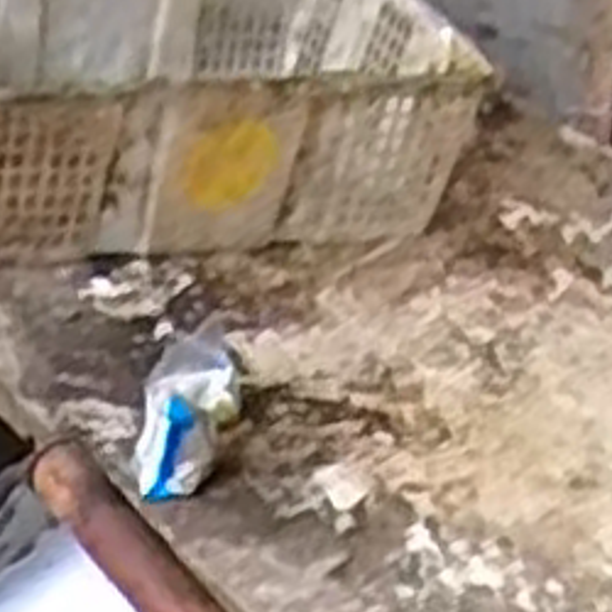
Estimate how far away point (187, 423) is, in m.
1.062
